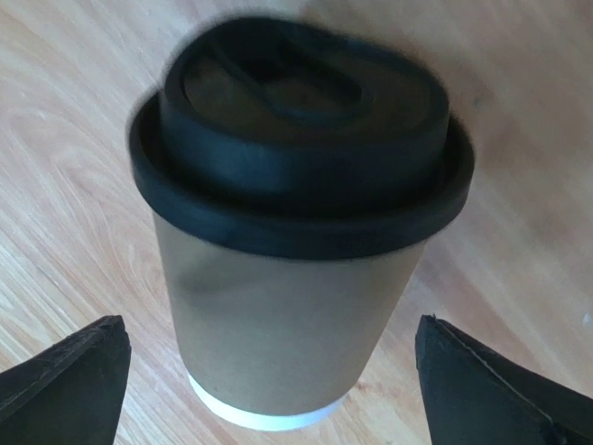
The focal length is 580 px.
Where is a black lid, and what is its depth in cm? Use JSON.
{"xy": [301, 149], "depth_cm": 12.4}
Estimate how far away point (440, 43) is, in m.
0.17
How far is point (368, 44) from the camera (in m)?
0.17
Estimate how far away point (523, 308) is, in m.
0.20
